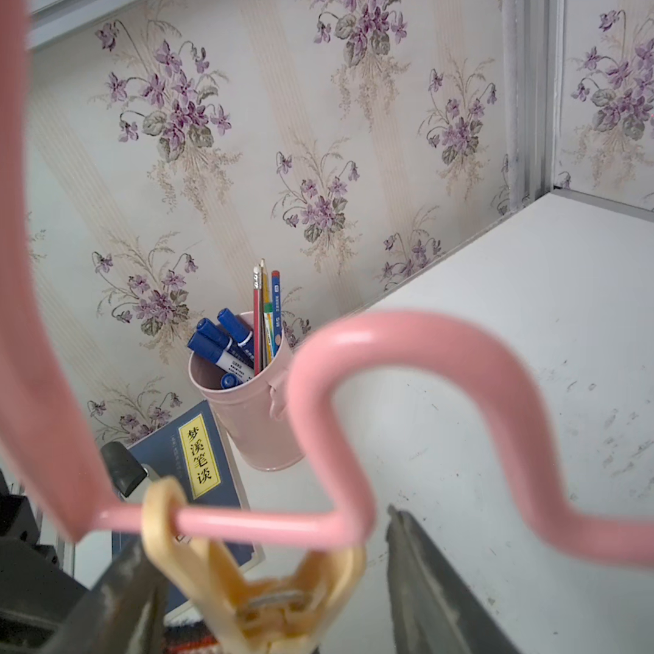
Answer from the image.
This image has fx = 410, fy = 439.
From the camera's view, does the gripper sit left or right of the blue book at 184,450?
right
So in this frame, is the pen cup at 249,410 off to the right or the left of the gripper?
left
